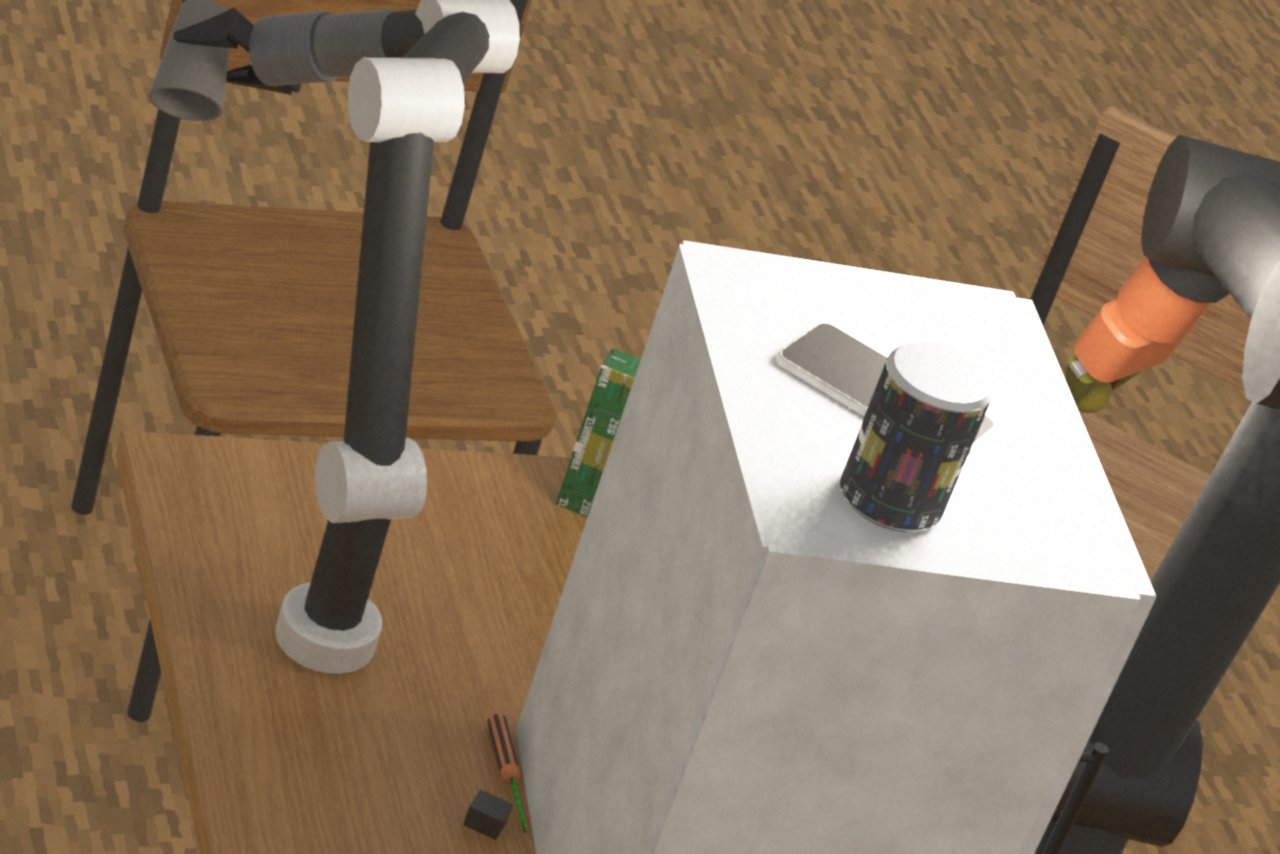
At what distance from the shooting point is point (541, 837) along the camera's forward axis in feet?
8.13

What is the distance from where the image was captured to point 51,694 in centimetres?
367.9

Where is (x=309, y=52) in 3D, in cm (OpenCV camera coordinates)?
(-28.6, -32.4, 272.1)

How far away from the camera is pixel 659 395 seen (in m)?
2.33

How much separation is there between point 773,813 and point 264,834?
44.6 cm

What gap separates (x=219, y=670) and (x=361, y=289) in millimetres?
342

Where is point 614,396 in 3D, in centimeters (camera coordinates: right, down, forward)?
(-2.3, -2.7, 279.0)

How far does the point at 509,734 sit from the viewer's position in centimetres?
257.0

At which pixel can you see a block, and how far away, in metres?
(488,814), 2.478 metres

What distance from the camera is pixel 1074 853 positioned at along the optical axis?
97.61 inches

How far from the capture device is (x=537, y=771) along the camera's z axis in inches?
99.09

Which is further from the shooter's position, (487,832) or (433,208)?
(433,208)

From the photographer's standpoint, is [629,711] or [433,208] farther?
[433,208]

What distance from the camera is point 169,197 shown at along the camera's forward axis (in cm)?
459.5

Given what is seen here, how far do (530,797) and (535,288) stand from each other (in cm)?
220.2

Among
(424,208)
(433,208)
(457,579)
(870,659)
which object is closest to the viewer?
(870,659)

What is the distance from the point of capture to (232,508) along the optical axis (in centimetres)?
273.3

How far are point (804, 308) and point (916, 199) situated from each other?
9.640 feet

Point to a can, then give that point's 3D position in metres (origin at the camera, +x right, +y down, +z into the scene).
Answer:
[916,436], at (0.181, 0.006, 2.059)
